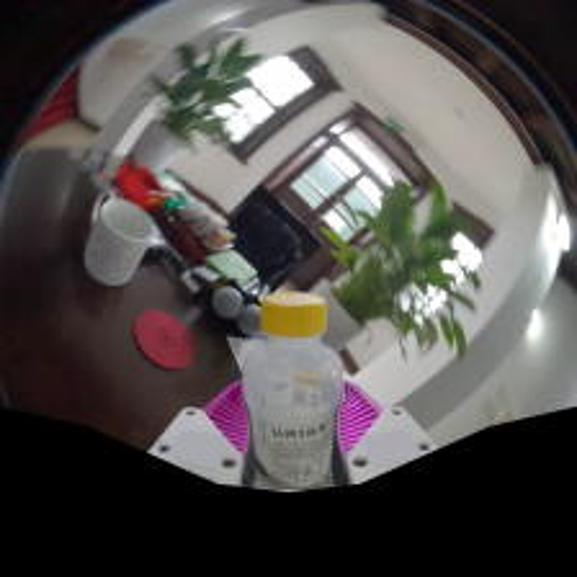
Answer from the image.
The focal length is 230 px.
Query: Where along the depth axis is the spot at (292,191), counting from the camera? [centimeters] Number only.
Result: 341.8
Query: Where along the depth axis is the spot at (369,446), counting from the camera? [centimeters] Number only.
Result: 6.9
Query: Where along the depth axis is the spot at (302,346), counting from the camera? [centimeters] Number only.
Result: 10.9
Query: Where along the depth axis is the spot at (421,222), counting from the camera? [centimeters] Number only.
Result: 286.8
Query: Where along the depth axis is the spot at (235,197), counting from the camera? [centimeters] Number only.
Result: 320.5
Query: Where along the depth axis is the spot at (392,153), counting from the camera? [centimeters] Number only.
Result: 294.1
